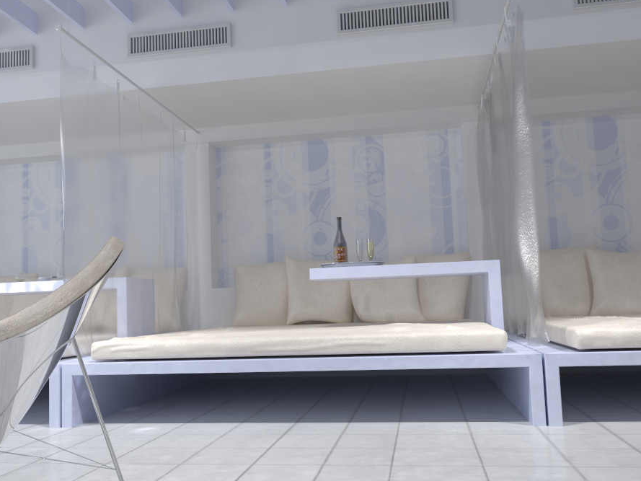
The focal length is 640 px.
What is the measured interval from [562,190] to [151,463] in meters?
3.79

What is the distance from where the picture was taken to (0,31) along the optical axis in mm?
4420

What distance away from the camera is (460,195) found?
5.01 metres

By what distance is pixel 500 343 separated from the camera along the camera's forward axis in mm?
2755

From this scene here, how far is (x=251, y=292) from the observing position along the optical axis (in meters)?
4.85

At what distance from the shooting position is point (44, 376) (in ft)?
5.43

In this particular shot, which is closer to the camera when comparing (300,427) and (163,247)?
(300,427)

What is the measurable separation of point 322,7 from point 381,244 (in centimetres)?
187

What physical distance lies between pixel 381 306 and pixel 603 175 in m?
1.97

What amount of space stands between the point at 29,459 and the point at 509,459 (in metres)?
1.73

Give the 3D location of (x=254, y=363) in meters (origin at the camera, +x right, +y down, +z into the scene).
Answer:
(-0.30, 0.56, 2.88)

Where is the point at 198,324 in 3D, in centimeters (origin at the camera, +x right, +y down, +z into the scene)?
(-94, 65, 491)

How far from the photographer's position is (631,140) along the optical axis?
4.85 meters

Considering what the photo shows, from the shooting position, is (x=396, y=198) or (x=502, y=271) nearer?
(x=502, y=271)

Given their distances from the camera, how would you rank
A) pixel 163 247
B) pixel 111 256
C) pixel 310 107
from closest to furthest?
pixel 111 256
pixel 163 247
pixel 310 107

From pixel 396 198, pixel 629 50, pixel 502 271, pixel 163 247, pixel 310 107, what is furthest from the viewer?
pixel 396 198

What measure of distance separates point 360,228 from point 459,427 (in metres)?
2.58

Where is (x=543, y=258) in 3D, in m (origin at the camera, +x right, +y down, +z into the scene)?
(1.60, 0.13, 4.61)

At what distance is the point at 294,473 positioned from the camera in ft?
6.69

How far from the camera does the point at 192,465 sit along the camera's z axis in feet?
7.17

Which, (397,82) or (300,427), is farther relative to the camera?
(397,82)

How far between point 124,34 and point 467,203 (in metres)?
2.70

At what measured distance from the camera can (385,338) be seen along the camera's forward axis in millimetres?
2832
